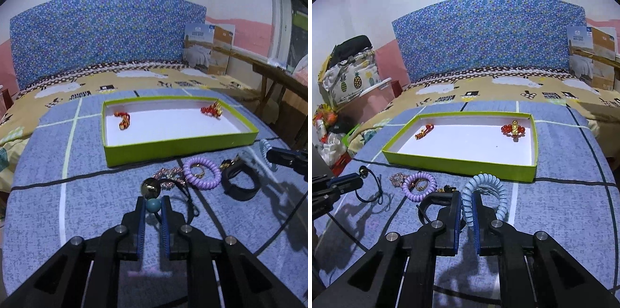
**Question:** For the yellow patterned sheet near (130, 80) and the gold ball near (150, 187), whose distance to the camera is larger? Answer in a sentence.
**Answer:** As for the yellow patterned sheet near (130, 80) and the gold ball near (150, 187), the farther away is the yellow patterned sheet.

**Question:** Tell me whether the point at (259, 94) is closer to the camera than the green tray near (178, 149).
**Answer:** no

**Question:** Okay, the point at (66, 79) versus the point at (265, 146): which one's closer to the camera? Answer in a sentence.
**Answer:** Of the two, the point at (66, 79) and the point at (265, 146), the one nearest the camera is the point at (265, 146).

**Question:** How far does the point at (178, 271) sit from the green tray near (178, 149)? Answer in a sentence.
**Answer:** The vector from the green tray near (178, 149) to the point at (178, 271) has a length of 148 mm.

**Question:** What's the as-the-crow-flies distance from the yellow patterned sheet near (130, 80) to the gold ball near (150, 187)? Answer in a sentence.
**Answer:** The gold ball near (150, 187) lies at a distance from the yellow patterned sheet near (130, 80) of about 782 mm.

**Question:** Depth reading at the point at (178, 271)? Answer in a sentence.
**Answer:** From the lens, the point at (178, 271) is about 96 mm away.

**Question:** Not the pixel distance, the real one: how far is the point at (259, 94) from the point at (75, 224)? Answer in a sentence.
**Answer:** The distance from the point at (259, 94) to the point at (75, 224) is 1255 mm.

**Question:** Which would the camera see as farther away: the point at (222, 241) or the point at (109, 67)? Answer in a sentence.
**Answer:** Comparing the point at (109, 67) and the point at (222, 241), the more distant object is the point at (109, 67).

